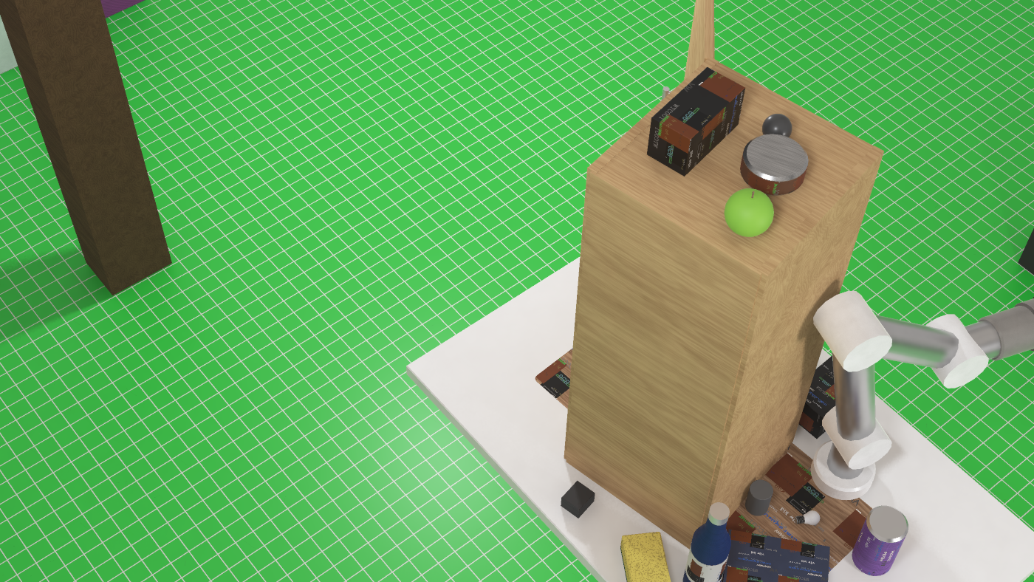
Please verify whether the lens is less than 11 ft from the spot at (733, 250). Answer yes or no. Yes.
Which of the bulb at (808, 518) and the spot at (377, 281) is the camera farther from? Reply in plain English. Of the bulb at (808, 518) and the spot at (377, 281), the more remote from the camera is the spot at (377, 281).
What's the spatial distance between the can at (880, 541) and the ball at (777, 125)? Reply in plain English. Straight-line distance, the can at (880, 541) to the ball at (777, 125): 2.4 ft.
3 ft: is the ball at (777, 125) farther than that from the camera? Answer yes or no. Yes.
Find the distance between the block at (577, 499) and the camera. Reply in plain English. The distance from the camera to the block at (577, 499) is 7.8 ft.
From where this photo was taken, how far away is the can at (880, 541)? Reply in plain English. In camera coordinates, the can at (880, 541) has a depth of 7.3 ft.
